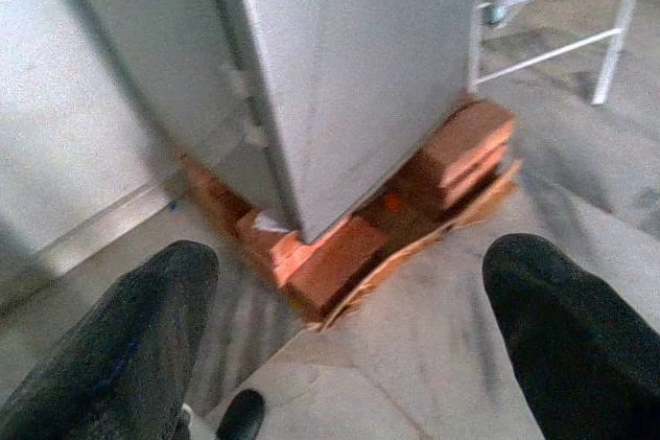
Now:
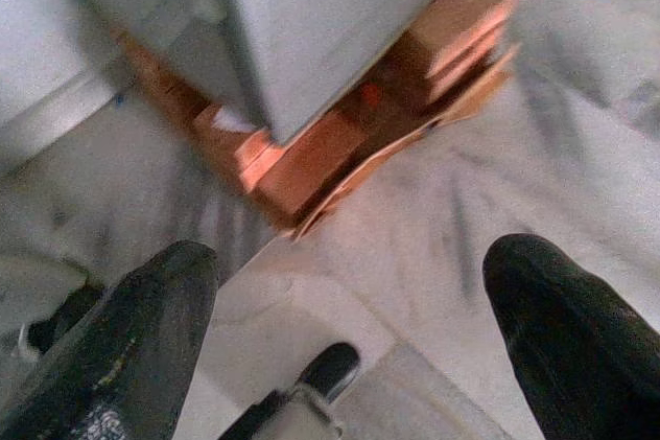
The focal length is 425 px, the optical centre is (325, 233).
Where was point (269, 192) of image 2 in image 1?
[299, 287]
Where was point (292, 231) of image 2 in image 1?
[319, 324]
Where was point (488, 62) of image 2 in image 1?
[495, 174]
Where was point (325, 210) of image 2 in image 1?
[350, 305]
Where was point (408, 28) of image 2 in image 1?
[421, 148]
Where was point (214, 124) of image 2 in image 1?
[254, 226]
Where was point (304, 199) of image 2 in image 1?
[330, 293]
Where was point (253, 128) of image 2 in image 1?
[287, 229]
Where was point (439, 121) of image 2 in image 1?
[453, 225]
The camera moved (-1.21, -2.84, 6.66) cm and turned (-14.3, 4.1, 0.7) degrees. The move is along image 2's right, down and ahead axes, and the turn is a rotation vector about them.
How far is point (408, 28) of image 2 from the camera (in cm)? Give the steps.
Same point in image 1: (421, 148)
Lens distortion: small
Corrected for the turn = (421, 148) rotated by (14.3, -4.1, -0.7) degrees = (394, 30)
Disparity in x = 394 - 408 = -14 px
Pixels from centre = 394 - 325 = 69 px
Depth = (focal length * move right - pixels from centre * move ahead) / disparity = (425 * (-1.21) - 69 * 6.66) / (-14) = (-514.25 - 459.54) / (-14) = -973.79 / (-14) = 69.6 cm
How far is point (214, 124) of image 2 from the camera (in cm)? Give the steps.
Same point in image 1: (254, 226)
Lens distortion: small
Corrected for the turn = (254, 226) rotated by (14.3, -4.1, -0.7) degrees = (218, 117)
Disparity in y = 117 - 124 = -7 px, too small to triangulate
Estimated depth: about 63.6 cm
